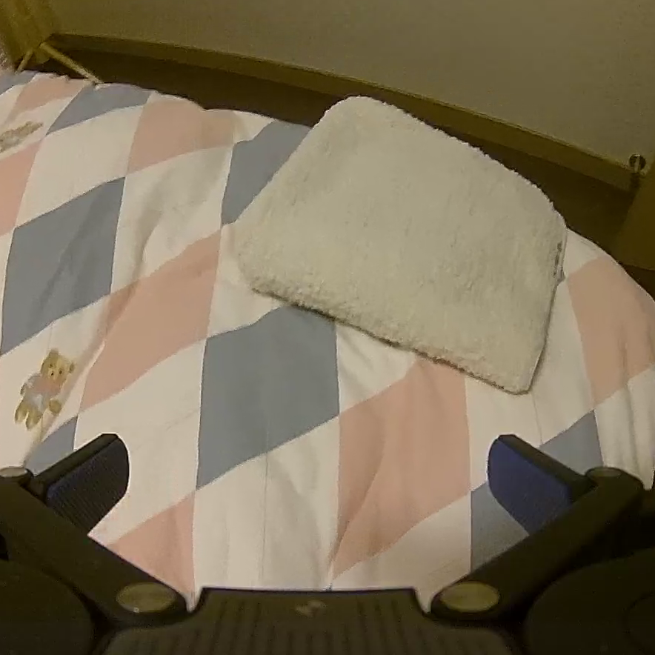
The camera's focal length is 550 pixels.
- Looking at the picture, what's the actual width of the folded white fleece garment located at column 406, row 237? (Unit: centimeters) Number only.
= 28.4
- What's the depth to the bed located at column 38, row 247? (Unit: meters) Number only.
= 0.538
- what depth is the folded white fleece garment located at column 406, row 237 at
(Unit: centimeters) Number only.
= 47.3
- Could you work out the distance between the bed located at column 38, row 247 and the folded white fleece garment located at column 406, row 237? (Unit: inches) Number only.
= 14.9
